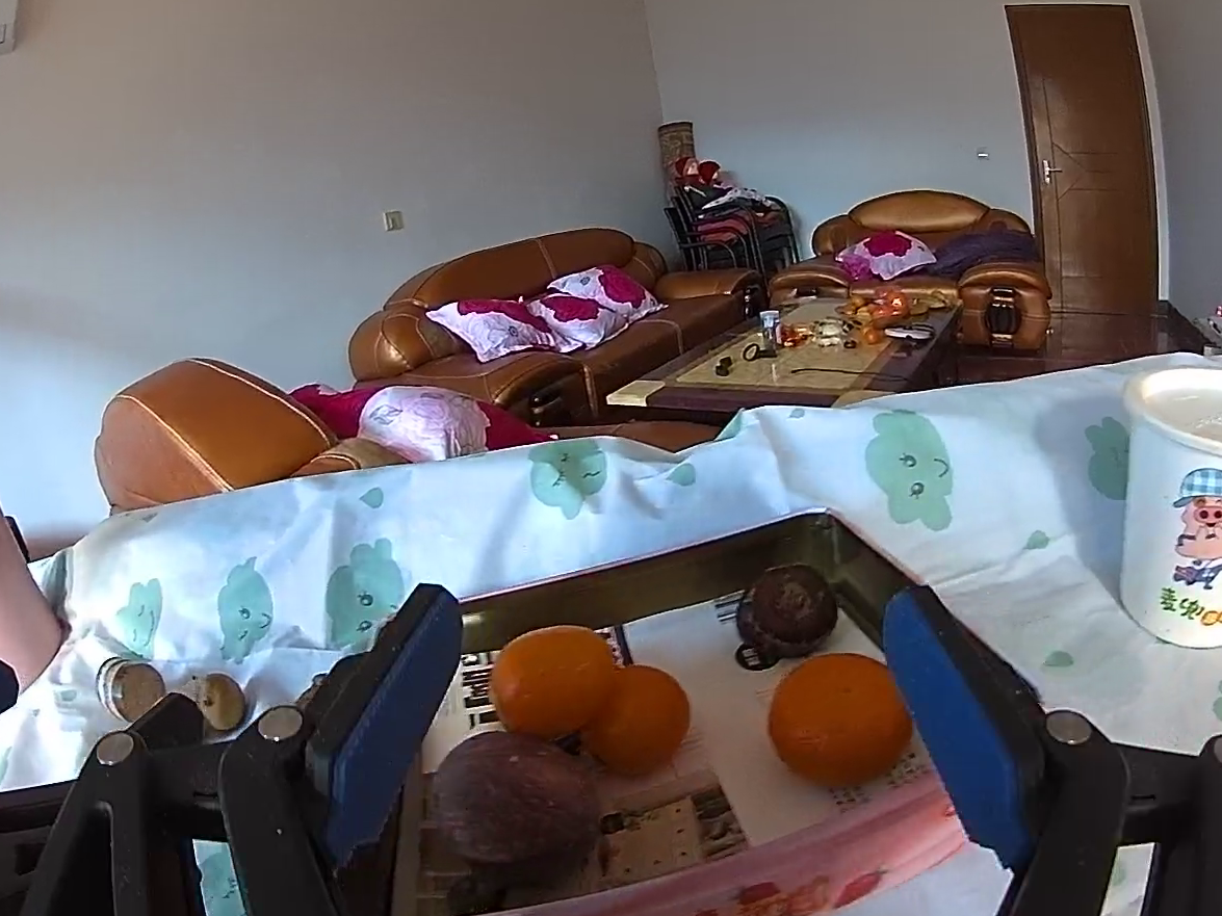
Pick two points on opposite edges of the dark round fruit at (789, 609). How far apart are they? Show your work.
Real size ≈ 4.0 cm
Edge pixels: (752, 647), (823, 576)
Size in the image = √((823 − 752)² + (647 − 576)²) = 100 px
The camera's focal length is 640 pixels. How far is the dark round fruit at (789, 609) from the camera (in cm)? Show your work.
Depth = focal length × real size / size in the image = 640 × 4.0 / 100 = 25.6 cm
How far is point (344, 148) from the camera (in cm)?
238.5
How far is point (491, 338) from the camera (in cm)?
236.5
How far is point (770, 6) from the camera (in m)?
3.822
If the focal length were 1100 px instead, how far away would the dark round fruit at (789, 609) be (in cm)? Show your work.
Depth = focal length × real size / size in the image = 1100 × 4.0 / 100 = 44.0 cm
